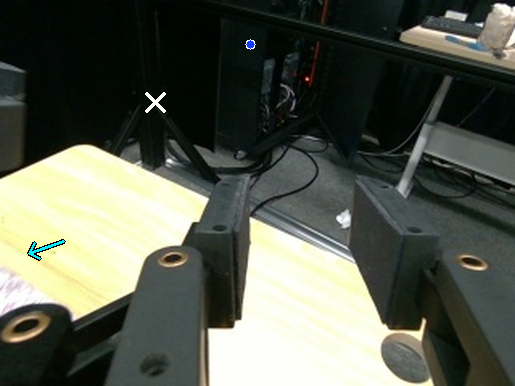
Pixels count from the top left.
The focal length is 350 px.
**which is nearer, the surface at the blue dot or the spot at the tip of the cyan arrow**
I'd say the spot at the tip of the cyan arrow.

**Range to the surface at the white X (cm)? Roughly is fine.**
The depth is 145 cm.

